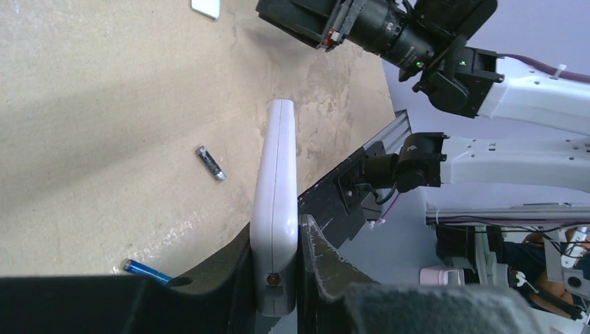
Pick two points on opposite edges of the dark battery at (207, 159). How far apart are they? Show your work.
Physical size ≈ 4.3 cm
Endpoints: (198, 147), (223, 179)
Apparent size = sqrt((223 - 198)^2 + (179 - 147)^2) = 41 px
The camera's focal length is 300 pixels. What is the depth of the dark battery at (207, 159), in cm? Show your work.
Distance = focal length * physical size / apparent size = 300 * 4.3 / 41 = 31.5 cm
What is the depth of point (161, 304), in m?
0.033
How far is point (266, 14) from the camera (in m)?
0.328
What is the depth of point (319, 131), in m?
0.486
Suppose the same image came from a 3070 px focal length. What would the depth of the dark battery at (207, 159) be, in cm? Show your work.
Distance = focal length * physical size / apparent size = 3070 * 4.3 / 41 = 322.0 cm
